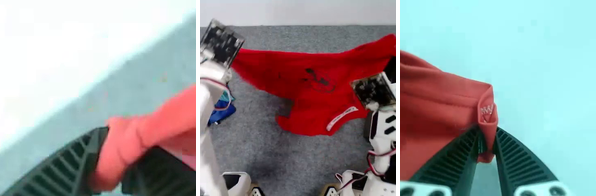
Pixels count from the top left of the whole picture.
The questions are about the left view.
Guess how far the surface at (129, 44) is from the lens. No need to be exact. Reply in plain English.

538 mm.

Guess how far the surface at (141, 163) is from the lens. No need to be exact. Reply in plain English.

123 mm.

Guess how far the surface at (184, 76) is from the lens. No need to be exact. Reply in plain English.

474 mm.

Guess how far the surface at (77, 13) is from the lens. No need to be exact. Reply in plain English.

487 mm.

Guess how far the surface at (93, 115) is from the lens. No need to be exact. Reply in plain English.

537 mm.

